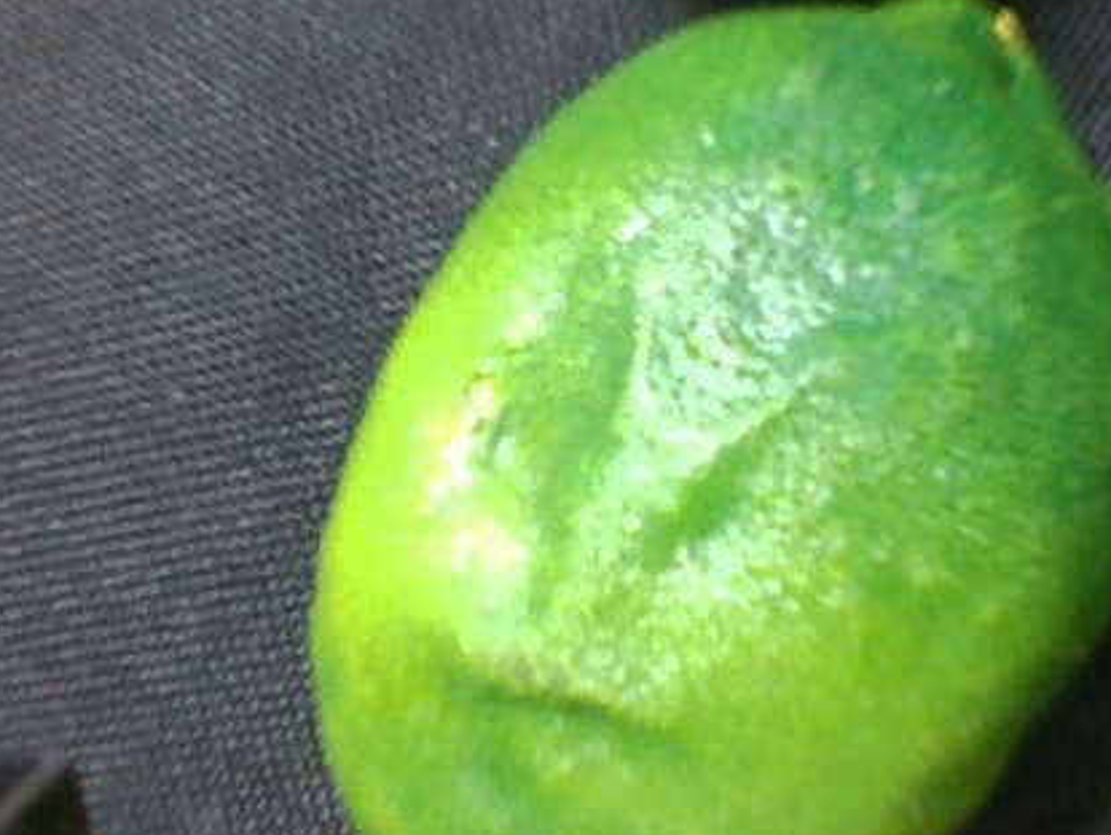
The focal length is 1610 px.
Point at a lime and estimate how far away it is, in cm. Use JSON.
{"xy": [747, 484], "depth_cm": 11.4}
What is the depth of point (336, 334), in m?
0.175
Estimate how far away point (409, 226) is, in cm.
17.3
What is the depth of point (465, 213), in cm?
17.1
